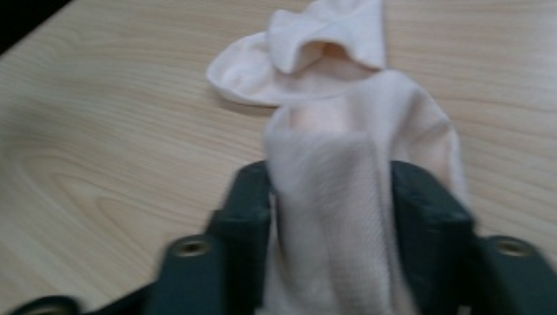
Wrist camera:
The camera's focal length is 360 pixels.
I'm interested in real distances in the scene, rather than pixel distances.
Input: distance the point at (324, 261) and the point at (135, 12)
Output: ~34.4 centimetres
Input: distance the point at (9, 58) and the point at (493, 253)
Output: ~45.0 centimetres
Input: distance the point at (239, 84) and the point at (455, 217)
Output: ~18.1 centimetres
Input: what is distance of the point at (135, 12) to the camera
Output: ~35.3 centimetres
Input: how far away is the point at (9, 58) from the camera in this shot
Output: ~37.3 centimetres
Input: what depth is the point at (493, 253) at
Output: ~6.2 centimetres
